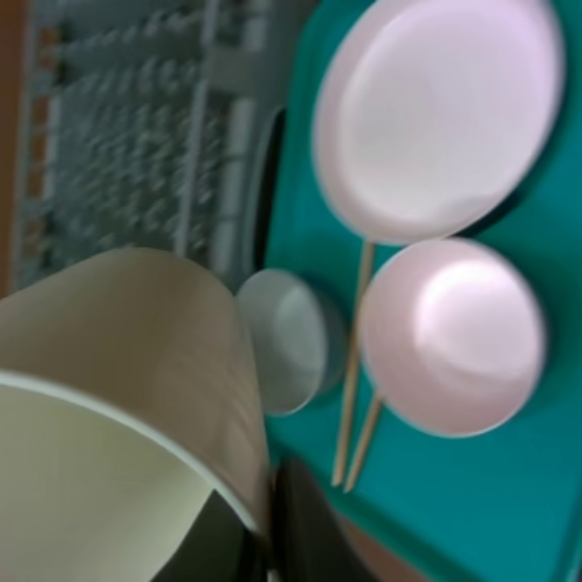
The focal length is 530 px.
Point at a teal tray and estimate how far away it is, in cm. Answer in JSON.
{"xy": [485, 503], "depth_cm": 34.8}
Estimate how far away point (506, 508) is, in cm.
33.8
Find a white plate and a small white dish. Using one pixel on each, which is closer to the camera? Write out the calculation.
White plate: at (442, 86), depth ≈ 36.1 cm
Small white dish: at (291, 316), depth ≈ 44.1 cm
Depths: 36.1 < 44.1
Closer to the camera: white plate
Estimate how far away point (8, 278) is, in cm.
89.0
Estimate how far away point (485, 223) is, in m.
0.345
